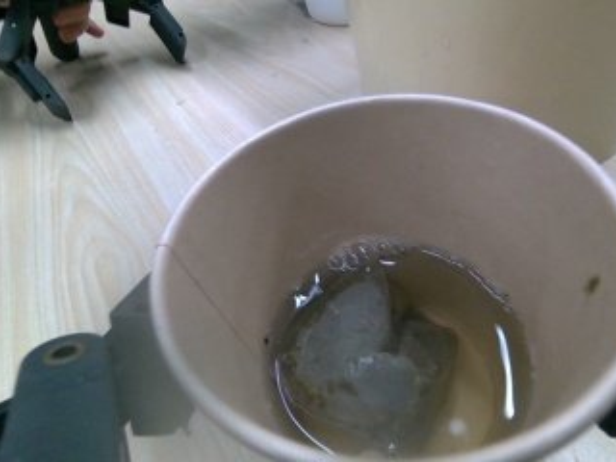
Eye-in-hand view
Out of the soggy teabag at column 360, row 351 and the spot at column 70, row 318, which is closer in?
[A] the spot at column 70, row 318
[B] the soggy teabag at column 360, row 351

[B]

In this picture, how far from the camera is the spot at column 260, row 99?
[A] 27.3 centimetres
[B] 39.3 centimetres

[A]

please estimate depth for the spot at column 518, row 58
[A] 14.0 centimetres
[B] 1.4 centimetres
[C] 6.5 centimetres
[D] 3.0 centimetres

[A]

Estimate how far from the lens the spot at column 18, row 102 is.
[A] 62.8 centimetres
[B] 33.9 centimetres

[B]

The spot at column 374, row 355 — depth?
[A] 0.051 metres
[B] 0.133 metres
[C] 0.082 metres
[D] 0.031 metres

[C]

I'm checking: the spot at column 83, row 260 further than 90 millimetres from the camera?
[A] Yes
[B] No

[A]

